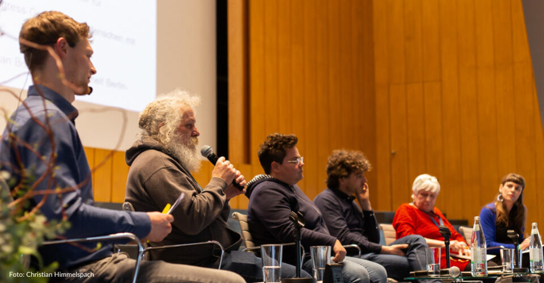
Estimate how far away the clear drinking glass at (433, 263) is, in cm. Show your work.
Opposite edges: (433, 247), (433, 276)
Physical span ≈ 14.4 cm
Span in the image = 276 − 247 = 29 px
Focal length ≈ 580 px
Depth = focal length × physical span ÷ span in the image = 580 × 14.4 ÷ 29 = 288.0 cm
